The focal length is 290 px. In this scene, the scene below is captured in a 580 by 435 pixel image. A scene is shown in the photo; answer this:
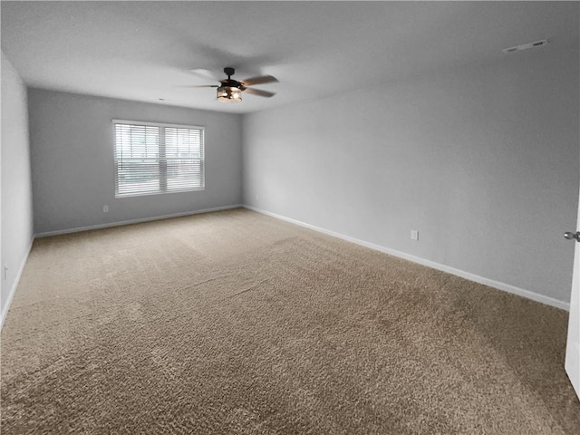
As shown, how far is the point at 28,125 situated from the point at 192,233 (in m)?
2.78

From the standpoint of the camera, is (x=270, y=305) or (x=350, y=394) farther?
(x=270, y=305)

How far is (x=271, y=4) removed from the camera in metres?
1.93

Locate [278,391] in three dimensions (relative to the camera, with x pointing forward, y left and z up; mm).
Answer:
(1680, 65, -1002)

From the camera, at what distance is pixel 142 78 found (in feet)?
12.2

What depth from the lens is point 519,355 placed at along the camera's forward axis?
200cm

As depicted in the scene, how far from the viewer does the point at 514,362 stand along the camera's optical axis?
6.36 ft

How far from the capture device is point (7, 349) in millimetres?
1980

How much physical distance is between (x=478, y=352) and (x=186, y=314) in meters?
2.25

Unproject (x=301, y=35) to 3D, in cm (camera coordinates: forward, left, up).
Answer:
(241, -9, 150)

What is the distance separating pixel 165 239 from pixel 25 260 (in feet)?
5.40

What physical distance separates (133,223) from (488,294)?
5701 millimetres

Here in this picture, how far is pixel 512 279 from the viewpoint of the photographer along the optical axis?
9.64 ft

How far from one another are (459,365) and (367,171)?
287 cm

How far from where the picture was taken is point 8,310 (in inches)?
97.3

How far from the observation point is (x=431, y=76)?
11.1 feet

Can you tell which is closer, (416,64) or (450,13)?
(450,13)

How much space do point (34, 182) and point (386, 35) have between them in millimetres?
5250

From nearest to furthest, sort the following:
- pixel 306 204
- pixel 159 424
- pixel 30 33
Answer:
pixel 159 424 < pixel 30 33 < pixel 306 204

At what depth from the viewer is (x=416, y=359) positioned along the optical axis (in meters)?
1.96

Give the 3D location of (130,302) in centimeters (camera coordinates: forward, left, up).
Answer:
(267, 147, -78)

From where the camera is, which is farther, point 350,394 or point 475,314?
point 475,314

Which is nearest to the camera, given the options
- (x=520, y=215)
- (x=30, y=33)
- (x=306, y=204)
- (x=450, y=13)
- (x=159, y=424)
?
(x=159, y=424)
